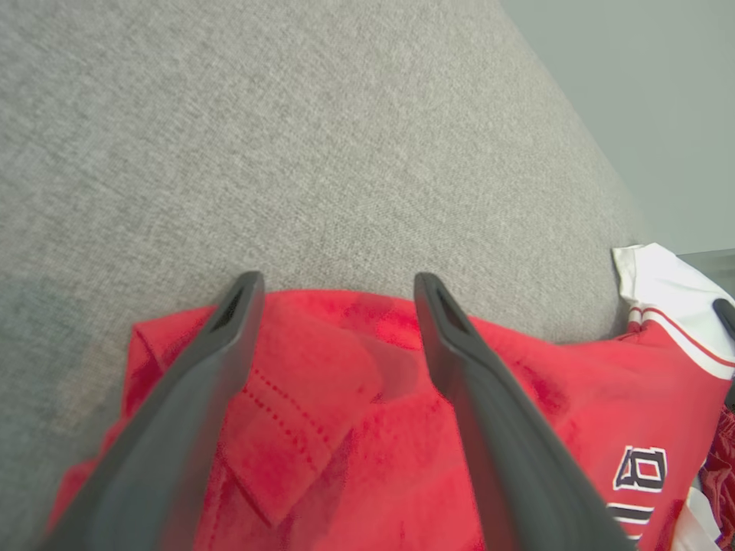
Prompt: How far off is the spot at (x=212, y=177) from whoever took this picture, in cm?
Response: 9.5 cm.

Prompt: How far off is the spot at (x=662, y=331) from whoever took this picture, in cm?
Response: 25.3 cm.

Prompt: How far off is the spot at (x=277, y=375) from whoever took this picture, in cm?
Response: 10.0 cm.

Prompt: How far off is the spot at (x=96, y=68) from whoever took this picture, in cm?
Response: 7.9 cm.

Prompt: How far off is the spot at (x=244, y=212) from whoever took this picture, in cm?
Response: 9.9 cm.

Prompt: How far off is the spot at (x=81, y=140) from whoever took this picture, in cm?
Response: 7.6 cm.

